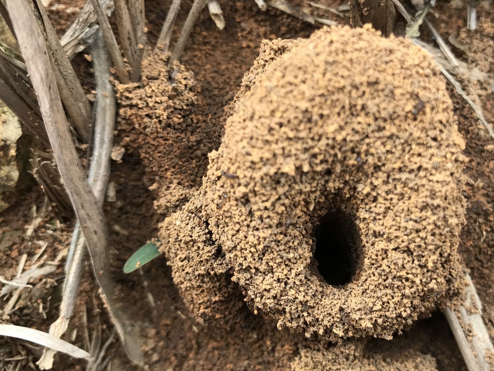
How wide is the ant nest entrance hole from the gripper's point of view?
0.017 metres
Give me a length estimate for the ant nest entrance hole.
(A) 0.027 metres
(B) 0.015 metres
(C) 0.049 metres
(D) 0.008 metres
A
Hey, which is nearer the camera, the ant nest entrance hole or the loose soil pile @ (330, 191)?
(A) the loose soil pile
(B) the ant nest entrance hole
A
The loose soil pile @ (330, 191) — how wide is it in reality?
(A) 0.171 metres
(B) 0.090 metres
B
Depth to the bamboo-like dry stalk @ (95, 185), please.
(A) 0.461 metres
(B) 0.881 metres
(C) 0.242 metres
C
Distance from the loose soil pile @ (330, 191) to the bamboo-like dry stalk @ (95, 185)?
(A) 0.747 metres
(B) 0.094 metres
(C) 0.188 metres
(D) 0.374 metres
B
